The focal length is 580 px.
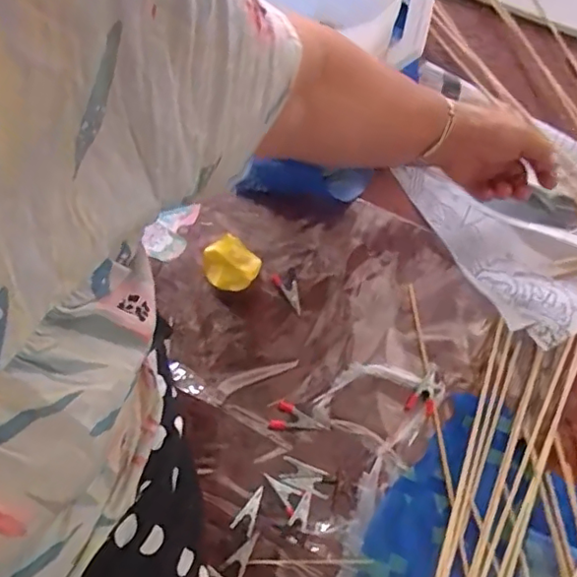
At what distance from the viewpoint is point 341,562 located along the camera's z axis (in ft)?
1.611

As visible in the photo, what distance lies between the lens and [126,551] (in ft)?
1.173

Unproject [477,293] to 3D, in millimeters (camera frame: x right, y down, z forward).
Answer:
(190, 5, 585)

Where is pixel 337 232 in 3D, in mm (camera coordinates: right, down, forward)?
(52, -59, 618)

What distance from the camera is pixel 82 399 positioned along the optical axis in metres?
0.223

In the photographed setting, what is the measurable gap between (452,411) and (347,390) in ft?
0.327

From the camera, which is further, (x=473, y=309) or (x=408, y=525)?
(x=473, y=309)

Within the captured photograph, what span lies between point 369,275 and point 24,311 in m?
0.426

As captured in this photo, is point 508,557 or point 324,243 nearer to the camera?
point 508,557

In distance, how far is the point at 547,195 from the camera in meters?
0.623

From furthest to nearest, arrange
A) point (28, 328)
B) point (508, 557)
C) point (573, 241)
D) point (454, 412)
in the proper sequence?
point (573, 241) > point (454, 412) > point (508, 557) > point (28, 328)

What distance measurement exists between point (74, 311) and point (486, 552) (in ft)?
1.392

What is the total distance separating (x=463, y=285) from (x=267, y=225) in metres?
0.213

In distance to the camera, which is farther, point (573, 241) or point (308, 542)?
point (573, 241)

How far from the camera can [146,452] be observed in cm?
38.0

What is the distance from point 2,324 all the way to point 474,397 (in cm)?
45.0

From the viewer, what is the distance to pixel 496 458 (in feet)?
1.745

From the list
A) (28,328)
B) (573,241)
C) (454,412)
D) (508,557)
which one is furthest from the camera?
(573,241)

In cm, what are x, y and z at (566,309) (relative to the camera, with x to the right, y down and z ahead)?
(27.6, 2.1, 57.8)

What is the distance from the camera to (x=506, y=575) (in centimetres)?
48.3

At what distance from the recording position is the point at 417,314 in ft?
1.898

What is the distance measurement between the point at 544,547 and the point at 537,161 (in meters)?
0.346

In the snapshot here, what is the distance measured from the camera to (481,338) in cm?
56.7
